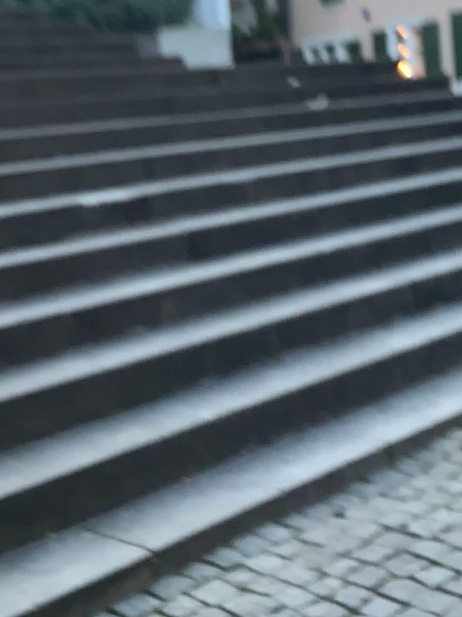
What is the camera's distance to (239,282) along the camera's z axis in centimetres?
475

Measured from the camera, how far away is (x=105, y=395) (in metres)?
3.80

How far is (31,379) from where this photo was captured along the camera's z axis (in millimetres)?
3667

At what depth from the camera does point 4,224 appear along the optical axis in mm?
4756

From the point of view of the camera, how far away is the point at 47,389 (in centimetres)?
371

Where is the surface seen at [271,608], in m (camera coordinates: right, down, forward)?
(0.10, 0.70, 2.82)

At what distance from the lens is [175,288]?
4.54m

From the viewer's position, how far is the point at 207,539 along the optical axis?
3.18 meters

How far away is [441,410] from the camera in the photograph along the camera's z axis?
404cm

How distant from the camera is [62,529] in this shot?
3.19 meters

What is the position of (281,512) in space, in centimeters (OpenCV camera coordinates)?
(14, 57, 336)
